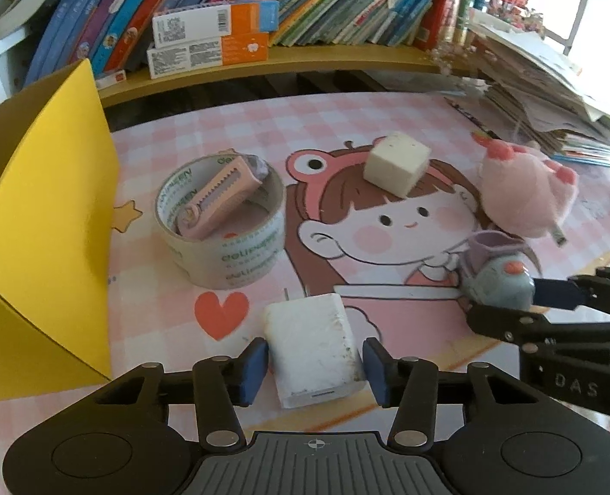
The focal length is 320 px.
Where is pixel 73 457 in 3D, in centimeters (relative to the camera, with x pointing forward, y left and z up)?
(4.2, 4.9, -4.2)

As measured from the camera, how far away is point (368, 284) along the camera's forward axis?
0.657 ft

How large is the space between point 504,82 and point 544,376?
0.42 meters

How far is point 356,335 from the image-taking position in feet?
0.58

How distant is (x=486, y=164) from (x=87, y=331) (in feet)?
0.96

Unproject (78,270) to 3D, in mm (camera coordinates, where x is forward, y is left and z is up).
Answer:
(147, 127, -11)

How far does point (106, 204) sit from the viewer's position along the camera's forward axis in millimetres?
217

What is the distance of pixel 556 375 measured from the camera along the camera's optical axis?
8.6 cm

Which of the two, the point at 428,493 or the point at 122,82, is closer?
the point at 428,493

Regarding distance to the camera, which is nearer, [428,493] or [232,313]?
[428,493]

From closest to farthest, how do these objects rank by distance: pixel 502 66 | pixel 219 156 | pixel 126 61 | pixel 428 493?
pixel 428 493 → pixel 219 156 → pixel 126 61 → pixel 502 66

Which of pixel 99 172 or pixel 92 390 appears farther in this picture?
pixel 99 172

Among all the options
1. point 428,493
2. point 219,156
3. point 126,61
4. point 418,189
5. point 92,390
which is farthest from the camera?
point 126,61

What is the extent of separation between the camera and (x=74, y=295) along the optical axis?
134 millimetres

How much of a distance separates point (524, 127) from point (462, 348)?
0.39 metres

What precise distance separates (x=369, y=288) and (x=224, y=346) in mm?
95

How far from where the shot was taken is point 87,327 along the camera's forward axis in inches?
5.52

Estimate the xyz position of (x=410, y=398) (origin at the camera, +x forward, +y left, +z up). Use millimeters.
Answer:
(73, -27, -39)

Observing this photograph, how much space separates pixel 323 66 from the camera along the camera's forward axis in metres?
0.36

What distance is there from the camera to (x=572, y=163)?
348 millimetres

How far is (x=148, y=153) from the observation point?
279 mm

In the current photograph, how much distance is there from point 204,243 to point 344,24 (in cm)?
39.9

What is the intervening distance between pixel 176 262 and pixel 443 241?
190 mm
